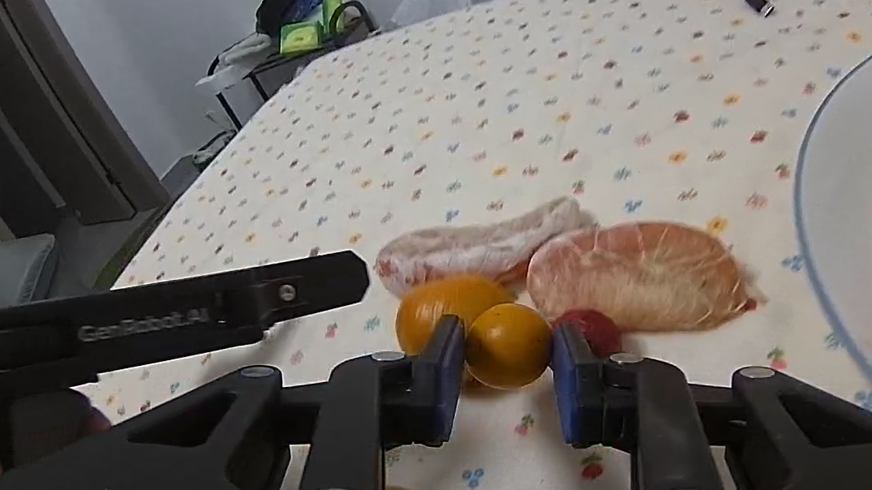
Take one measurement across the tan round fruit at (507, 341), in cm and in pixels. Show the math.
Physical size ≈ 2.0 cm
Endpoints: (504, 388), (511, 303)
Size in pixels = sqrt((511 - 504)^2 + (388 - 303)^2) = 85 px
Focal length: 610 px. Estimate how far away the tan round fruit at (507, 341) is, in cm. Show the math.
Distance from the camera = focal length * physical size / size in pixels = 610 * 2.0 / 85 = 14.4 cm
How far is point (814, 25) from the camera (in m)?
0.298
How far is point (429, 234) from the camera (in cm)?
25.6
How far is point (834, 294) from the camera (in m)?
0.131
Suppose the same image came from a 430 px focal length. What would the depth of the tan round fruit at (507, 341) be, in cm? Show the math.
Distance from the camera = focal length * physical size / size in pixels = 430 * 2.0 / 85 = 10.1 cm
